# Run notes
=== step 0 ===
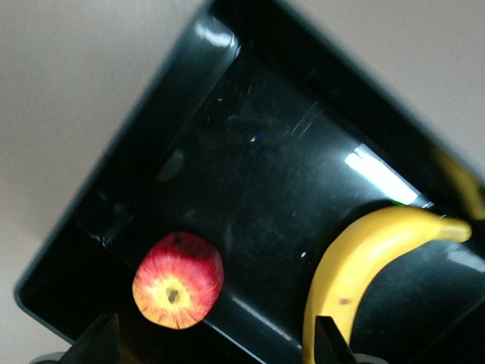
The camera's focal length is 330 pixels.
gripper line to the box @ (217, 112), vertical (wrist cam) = 5 inches up
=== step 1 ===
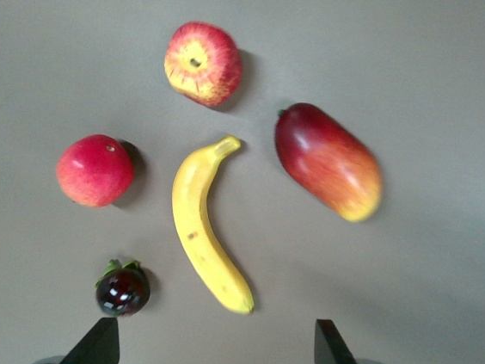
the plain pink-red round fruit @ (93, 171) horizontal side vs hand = Left
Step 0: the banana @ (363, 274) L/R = Right
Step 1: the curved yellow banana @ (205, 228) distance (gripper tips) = 8 inches
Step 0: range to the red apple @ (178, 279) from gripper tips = 3 inches
